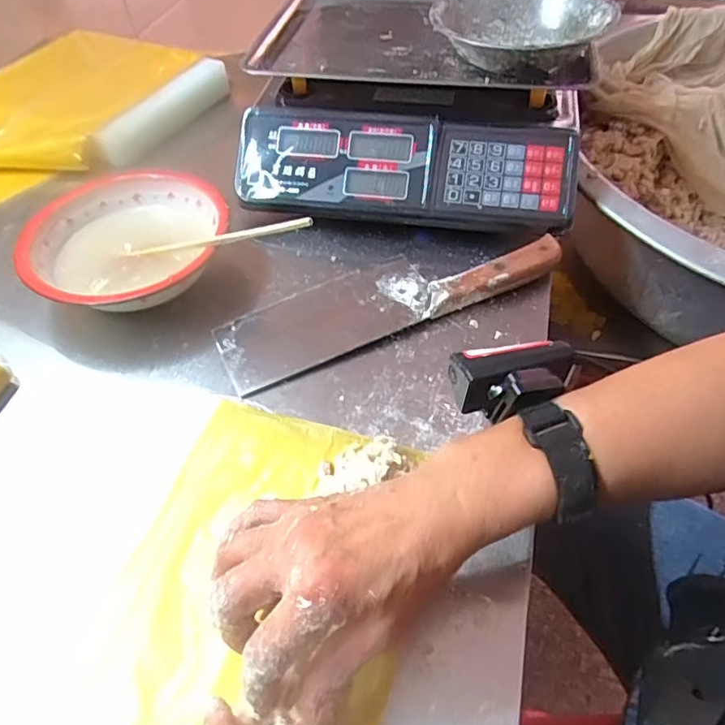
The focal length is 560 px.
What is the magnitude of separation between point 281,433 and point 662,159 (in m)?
0.614

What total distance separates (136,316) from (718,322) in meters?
0.555

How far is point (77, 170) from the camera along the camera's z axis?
2.015 feet

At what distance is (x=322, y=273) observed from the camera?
1.679ft

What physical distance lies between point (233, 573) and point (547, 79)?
0.493 meters

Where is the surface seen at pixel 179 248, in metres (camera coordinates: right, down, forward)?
(-0.159, -0.099, 0.486)

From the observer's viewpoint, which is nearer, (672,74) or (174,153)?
(174,153)

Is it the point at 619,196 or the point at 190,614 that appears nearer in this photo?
the point at 190,614

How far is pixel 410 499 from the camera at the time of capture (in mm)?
279

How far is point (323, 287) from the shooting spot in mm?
494

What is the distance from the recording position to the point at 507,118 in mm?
514

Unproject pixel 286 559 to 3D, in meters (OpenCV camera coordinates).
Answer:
(-0.035, 0.092, 0.262)

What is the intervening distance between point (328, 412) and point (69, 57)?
2.118 feet

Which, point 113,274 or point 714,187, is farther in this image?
point 714,187

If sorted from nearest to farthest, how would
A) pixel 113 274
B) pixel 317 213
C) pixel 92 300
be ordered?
pixel 92 300
pixel 113 274
pixel 317 213

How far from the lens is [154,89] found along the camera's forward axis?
66.0 cm

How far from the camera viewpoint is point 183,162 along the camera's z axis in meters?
0.704

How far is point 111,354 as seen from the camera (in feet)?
1.504

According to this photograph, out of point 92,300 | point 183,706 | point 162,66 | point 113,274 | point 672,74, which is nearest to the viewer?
point 183,706

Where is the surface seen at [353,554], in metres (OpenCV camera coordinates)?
(-0.004, 0.088, 0.257)

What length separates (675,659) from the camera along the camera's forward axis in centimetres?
34.6

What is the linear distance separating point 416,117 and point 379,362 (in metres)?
0.241

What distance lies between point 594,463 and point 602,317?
459 mm
